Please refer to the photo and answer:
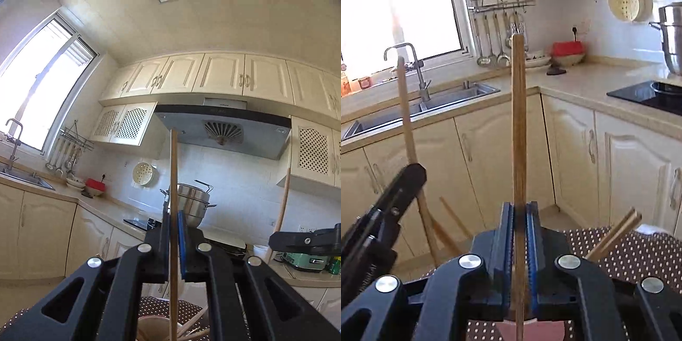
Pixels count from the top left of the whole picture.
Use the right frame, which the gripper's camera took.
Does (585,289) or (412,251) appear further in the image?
(412,251)

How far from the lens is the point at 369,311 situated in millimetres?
55

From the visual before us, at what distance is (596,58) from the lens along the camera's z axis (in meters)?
1.589

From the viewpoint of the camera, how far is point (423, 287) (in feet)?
0.248

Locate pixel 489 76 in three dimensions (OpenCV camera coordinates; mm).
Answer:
(-144, -602, 1647)

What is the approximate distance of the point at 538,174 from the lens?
1.429m

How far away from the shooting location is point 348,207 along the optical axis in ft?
3.567

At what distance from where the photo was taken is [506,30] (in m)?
1.587

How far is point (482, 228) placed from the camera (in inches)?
56.08

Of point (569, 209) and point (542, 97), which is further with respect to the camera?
point (569, 209)

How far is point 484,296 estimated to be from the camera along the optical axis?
69mm

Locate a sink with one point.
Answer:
[420,108]

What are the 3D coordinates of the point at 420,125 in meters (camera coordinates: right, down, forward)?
(-0.392, -0.188, 1.088)

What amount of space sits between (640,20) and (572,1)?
600mm

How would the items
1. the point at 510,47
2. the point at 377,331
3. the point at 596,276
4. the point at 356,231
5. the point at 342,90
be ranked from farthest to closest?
the point at 510,47 > the point at 342,90 > the point at 356,231 > the point at 596,276 > the point at 377,331

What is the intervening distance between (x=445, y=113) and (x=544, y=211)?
811 mm

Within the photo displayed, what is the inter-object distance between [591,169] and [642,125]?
0.393 m

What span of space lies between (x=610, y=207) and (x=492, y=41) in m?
1.242
